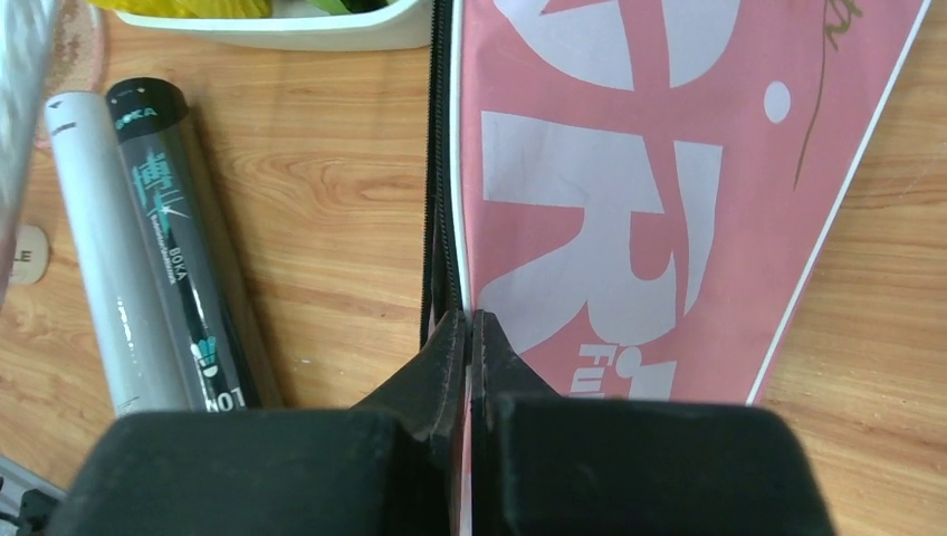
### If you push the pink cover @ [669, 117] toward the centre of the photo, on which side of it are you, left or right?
right

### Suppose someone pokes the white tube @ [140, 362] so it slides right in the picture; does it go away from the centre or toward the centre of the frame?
toward the centre

